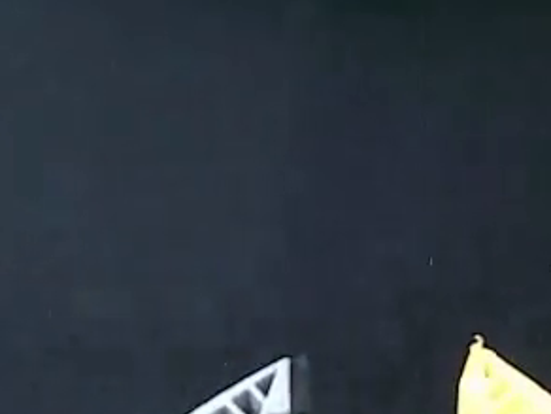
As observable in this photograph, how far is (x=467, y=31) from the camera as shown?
339 millimetres

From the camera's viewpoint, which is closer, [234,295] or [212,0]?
[234,295]

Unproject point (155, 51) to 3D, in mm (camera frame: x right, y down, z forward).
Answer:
(-50, -66, 377)

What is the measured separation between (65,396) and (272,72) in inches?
5.87

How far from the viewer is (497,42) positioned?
0.331 meters

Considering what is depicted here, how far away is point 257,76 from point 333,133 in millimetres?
47

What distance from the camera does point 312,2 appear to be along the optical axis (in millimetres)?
370

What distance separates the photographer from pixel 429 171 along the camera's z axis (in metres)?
0.304

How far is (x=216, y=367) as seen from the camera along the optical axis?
282mm

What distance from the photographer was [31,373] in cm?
30.2

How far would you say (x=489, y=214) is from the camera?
0.943 ft

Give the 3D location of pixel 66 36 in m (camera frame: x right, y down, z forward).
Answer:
(-0.091, -0.075, 0.397)

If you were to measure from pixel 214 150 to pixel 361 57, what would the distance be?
0.230 ft

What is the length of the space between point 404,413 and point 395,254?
57 millimetres

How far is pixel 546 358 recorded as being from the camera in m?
0.252

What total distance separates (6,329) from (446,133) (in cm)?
17.3

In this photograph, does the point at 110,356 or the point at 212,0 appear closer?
the point at 110,356

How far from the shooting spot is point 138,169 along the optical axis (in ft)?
1.122

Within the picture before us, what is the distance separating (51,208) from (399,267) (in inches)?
5.56

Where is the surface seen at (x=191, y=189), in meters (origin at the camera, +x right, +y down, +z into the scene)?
(-0.031, -0.006, 0.329)
